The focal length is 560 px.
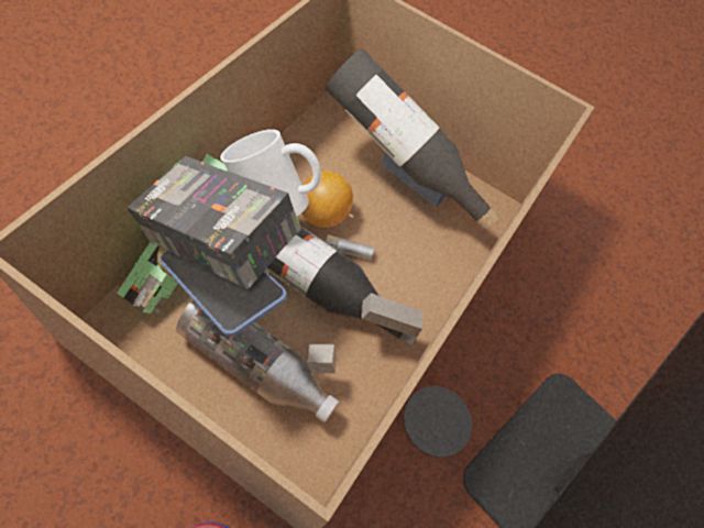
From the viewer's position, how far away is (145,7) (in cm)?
102.7

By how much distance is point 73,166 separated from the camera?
32.96 inches

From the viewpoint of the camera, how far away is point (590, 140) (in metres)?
1.014

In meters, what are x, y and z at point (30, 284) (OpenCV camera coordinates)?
(-0.292, 0.018, 0.509)

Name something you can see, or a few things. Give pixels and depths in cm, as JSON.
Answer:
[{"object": "block", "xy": [392, 315], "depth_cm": 69.0}, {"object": "coaster", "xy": [437, 421], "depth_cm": 71.8}, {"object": "mug", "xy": [272, 165], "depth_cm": 66.0}, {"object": "box", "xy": [217, 219], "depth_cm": 57.2}]

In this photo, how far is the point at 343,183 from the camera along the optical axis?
793 mm

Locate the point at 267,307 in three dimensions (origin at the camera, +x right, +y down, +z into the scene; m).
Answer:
(-0.084, 0.043, 0.561)

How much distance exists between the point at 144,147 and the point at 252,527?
1.463 feet

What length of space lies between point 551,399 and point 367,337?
258 millimetres

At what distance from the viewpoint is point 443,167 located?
767mm

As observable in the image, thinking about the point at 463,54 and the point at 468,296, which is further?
the point at 463,54

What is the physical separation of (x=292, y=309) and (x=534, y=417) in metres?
0.350

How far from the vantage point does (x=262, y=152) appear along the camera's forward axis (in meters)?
0.648

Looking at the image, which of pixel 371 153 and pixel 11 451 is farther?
pixel 371 153

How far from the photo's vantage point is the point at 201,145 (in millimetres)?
733

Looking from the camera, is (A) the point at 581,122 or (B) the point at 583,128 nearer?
(A) the point at 581,122

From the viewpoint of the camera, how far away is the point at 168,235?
0.598 meters

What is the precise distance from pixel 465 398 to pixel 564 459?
0.463 ft
